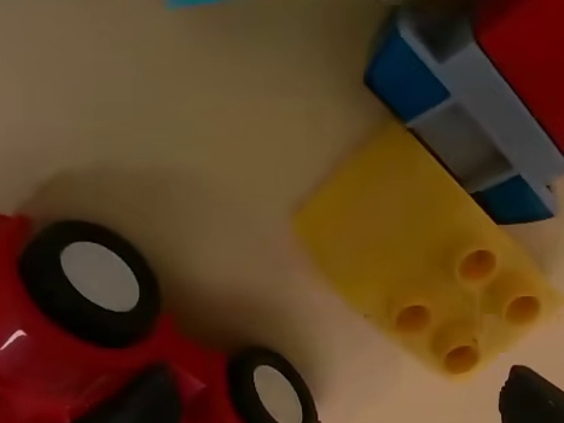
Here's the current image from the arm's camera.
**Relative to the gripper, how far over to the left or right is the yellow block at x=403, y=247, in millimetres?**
Around 13 mm to the right.

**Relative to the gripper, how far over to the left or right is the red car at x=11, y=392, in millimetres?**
Around 53 mm to the left.

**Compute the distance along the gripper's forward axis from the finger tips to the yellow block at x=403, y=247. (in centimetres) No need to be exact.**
That'd be 1 cm.

